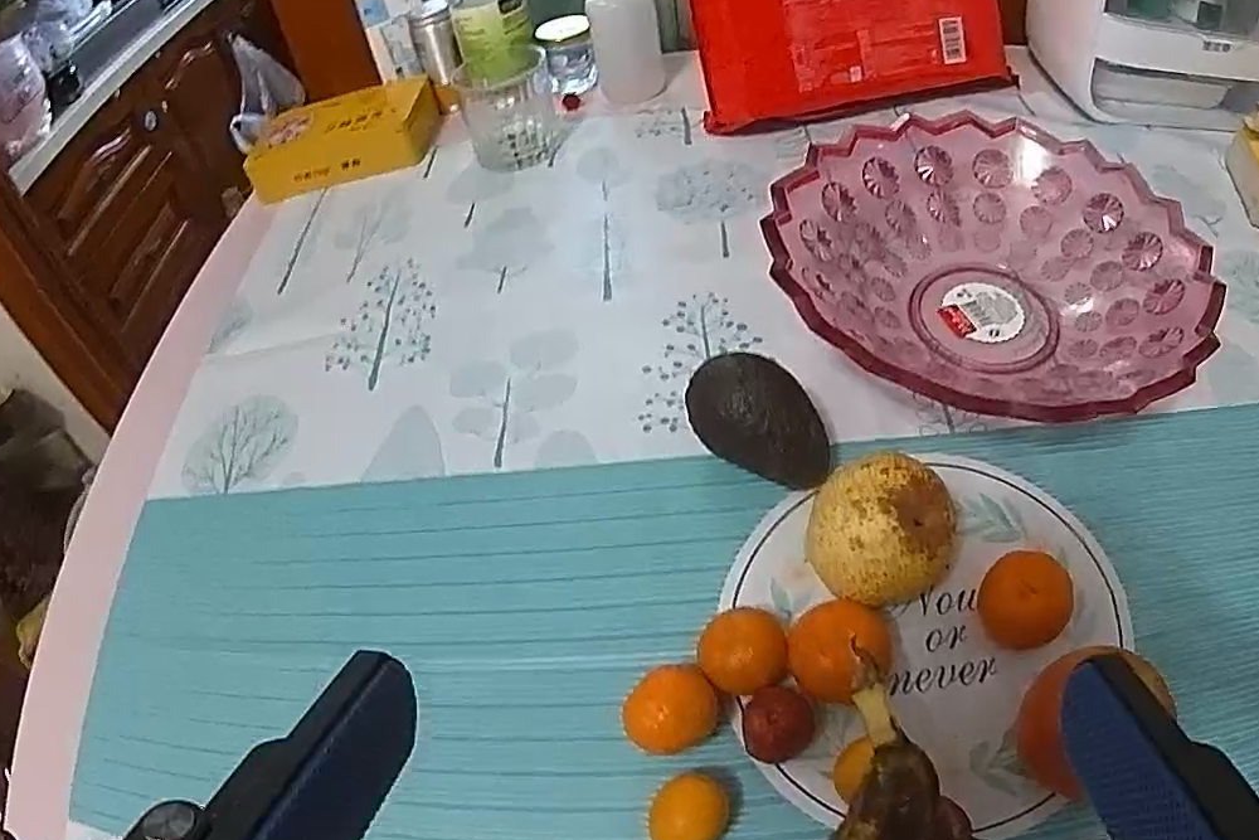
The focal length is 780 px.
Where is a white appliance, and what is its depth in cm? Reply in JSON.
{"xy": [1157, 38], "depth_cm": 52.1}
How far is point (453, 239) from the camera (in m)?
0.562
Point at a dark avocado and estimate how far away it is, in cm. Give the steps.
Pixel: (750, 413)
Opposite edges: (689, 380), (831, 451)
Size in the image = √((831 − 689)² + (451 − 380)²) = 159 px
Physical size ≈ 8.0 cm
Distance = focal length × physical size ÷ size in the image = 780 × 8.0 ÷ 159 = 39.2 cm
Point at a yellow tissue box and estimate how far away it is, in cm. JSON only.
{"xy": [380, 130], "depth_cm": 60.8}
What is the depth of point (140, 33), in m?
1.174
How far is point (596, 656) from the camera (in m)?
0.358
